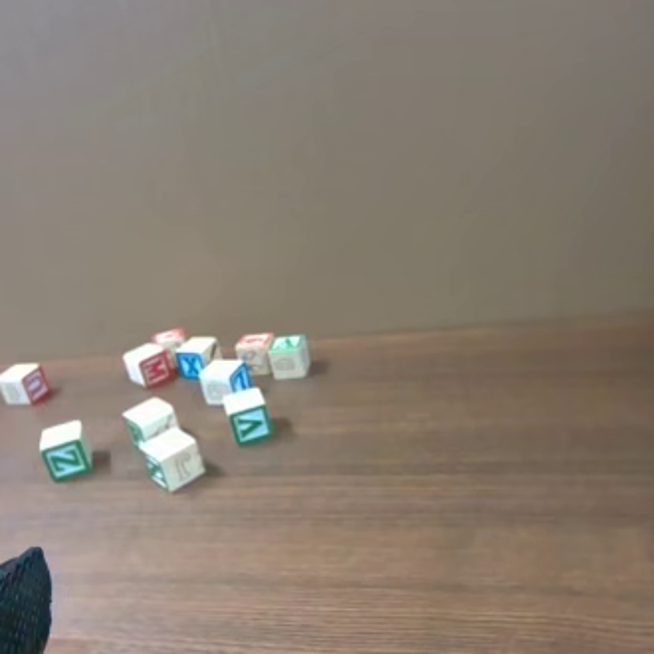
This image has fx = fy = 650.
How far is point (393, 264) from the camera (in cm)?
63.0
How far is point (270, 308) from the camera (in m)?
0.673
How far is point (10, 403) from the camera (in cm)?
63.6
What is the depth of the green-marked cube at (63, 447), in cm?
51.5
